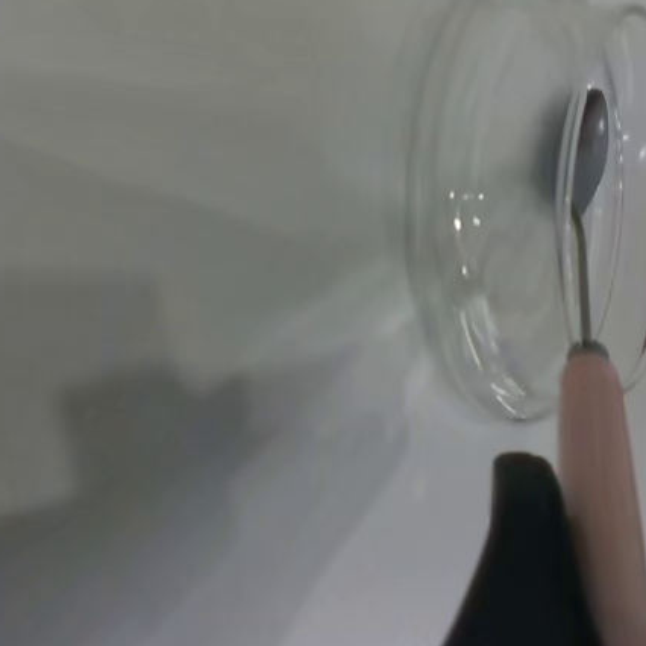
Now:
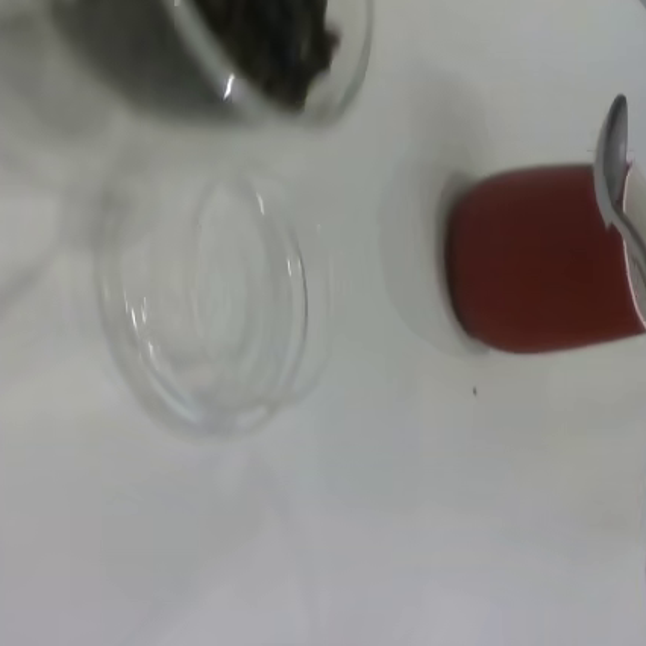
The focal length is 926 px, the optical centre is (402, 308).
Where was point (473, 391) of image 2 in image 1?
out of view
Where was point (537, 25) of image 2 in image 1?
out of view
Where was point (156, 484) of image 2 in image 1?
[417, 445]
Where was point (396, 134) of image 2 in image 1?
out of view
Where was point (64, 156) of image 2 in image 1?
out of view
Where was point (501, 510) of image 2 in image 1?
out of view
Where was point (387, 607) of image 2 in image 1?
out of view
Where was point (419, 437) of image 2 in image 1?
out of view
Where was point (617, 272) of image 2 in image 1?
out of view
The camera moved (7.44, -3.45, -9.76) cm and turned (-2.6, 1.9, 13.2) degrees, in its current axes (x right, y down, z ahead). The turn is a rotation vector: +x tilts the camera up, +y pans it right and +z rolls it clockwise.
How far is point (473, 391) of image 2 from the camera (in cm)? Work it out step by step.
In image 1: out of view, so can't triangulate
Depth by eye: about 47.0 cm
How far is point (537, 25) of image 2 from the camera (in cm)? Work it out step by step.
In image 1: out of view, so can't triangulate
Depth by eye: about 62.0 cm
